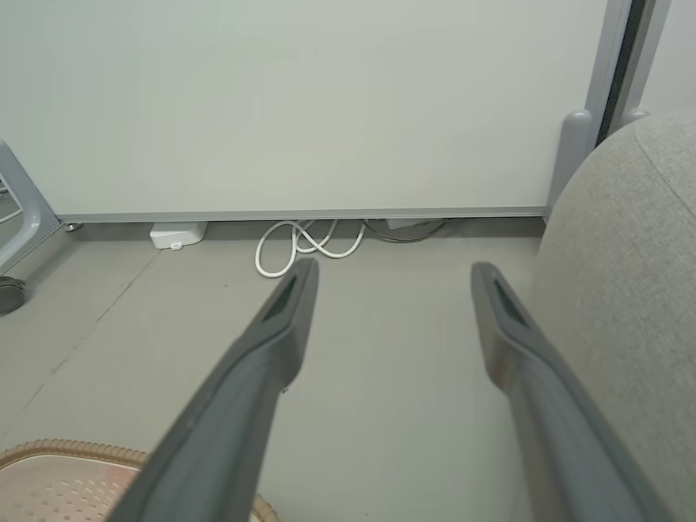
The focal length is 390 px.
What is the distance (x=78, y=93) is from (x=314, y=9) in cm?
40.2

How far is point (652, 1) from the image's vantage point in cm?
40.8

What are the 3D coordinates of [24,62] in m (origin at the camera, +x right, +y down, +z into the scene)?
(-0.488, -0.299, 0.614)

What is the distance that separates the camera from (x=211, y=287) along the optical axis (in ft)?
2.328

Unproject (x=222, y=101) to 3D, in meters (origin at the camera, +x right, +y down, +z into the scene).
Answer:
(-0.188, -0.239, 0.600)

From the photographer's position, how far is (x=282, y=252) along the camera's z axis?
75.4 cm

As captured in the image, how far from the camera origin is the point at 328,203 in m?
0.690

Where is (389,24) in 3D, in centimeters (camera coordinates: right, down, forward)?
(5.2, -30.5, 48.5)

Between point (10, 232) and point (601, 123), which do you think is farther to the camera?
point (10, 232)

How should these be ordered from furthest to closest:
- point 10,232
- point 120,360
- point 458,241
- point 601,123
1. point 10,232
2. point 458,241
3. point 120,360
4. point 601,123

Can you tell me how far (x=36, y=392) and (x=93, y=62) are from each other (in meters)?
0.481

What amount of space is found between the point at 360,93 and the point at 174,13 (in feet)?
0.866

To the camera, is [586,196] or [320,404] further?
[320,404]

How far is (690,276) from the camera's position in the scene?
0.160m

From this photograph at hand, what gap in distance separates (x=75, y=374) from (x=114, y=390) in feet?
0.264

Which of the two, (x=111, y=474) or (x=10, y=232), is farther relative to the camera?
(x=10, y=232)

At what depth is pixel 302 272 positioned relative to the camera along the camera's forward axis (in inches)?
4.01

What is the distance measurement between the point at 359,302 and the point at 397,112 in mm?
297

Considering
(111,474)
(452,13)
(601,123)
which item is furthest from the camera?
(601,123)

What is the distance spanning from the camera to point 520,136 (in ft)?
1.798

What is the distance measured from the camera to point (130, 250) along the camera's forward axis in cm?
83.0

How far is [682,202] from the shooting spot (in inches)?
7.28

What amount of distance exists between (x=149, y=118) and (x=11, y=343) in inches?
16.87
